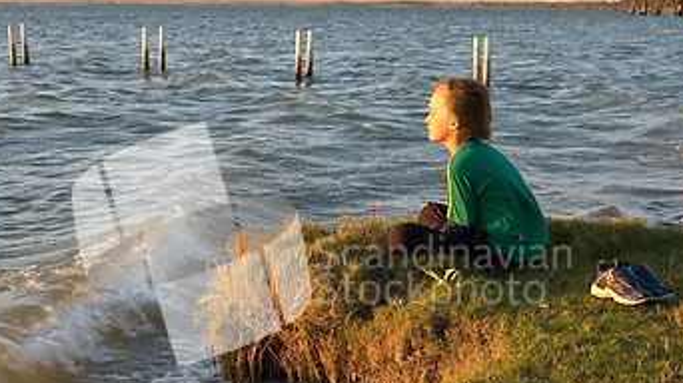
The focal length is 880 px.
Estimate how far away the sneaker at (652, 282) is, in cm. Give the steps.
Opposite edges: (641, 263), (666, 300)
Physical size across the view ≈ 33.9 cm
Apparent size = sqrt((666 - 641)^2 + (300 - 263)^2) = 45 px
Depth = focal length * physical size / apparent size = 880 * 33.9 / 45 = 662.9 cm
